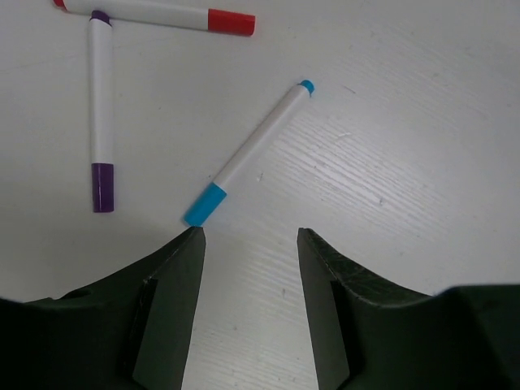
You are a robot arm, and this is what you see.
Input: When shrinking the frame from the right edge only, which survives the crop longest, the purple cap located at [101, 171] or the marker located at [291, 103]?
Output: The purple cap.
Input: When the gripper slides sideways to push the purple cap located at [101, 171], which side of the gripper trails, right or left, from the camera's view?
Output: Right.
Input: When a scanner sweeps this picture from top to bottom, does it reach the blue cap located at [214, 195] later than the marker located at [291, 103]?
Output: Yes.
